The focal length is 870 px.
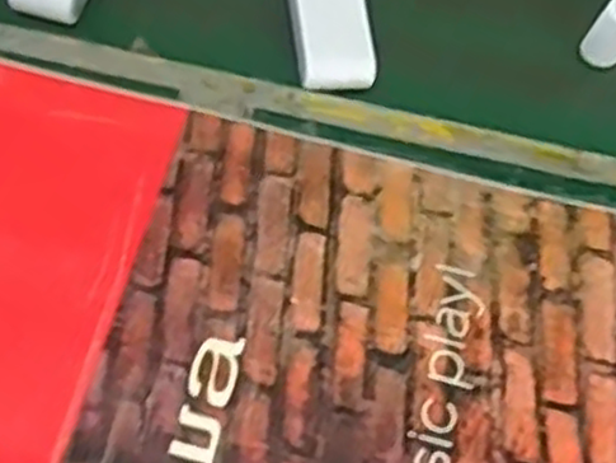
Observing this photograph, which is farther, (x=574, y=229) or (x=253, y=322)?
(x=574, y=229)

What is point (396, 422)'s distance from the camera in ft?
1.291

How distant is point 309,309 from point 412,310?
0.050 metres

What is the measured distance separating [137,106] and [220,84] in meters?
0.051

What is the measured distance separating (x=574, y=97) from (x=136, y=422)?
1.589ft

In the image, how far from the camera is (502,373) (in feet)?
1.359

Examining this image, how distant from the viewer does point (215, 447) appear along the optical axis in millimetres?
372

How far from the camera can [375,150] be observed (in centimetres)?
47.0

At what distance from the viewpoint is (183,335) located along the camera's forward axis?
0.396 meters

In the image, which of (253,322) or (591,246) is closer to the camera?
(253,322)

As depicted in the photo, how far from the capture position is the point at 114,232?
1.361 ft

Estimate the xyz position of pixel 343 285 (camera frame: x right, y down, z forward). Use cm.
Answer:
(1.5, 2.6, 42.0)

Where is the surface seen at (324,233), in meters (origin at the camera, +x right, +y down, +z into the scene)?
(0.006, 0.001, 0.433)

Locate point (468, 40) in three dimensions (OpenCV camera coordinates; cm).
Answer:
(12.6, -15.6, 72.7)

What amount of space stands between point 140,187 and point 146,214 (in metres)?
0.015

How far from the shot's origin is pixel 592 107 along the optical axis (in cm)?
71.2

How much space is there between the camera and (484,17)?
28.49 inches

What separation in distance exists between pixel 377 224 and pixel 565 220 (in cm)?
9.7

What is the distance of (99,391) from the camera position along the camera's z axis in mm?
375

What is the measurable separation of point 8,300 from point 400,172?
0.209 metres
